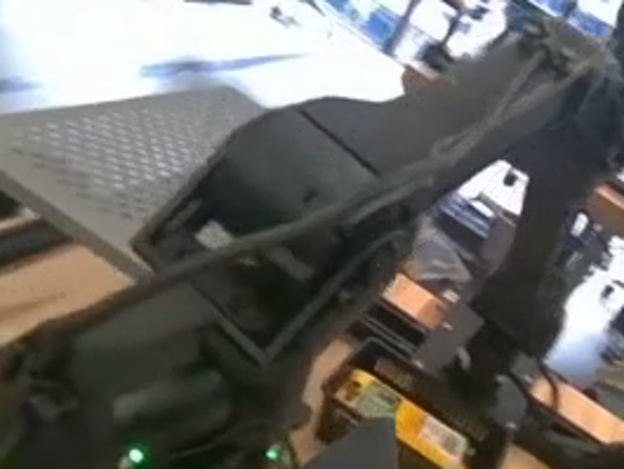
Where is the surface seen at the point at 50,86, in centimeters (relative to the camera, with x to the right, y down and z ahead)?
(-92.5, -52.7, 306.2)

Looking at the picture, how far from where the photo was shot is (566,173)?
0.497 m

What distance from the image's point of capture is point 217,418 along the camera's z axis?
11.42 inches

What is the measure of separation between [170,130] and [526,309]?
13.06 inches

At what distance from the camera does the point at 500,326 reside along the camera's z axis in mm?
706

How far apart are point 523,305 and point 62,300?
0.383 meters

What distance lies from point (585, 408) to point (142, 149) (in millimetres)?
561

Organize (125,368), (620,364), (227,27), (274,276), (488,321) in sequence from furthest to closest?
1. (227,27)
2. (620,364)
3. (488,321)
4. (274,276)
5. (125,368)

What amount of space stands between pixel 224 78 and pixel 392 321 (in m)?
3.282

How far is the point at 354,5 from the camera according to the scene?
15.514 ft

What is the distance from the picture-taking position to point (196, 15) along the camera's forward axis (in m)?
4.647

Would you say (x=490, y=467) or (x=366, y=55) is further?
(x=366, y=55)

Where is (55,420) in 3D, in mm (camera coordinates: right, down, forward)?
(-83, 62, 265)

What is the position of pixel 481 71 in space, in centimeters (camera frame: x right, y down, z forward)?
(8.2, -7.8, 36.9)

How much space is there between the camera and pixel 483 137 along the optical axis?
1.109 feet

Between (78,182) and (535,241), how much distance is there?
13.14 inches

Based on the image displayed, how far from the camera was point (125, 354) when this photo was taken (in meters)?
0.264

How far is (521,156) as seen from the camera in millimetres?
519

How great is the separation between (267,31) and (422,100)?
4808 mm

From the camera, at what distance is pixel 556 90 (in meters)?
0.383

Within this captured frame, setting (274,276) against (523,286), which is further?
(523,286)

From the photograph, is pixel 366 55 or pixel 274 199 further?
pixel 366 55

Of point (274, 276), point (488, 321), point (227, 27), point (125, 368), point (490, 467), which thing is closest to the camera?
point (125, 368)
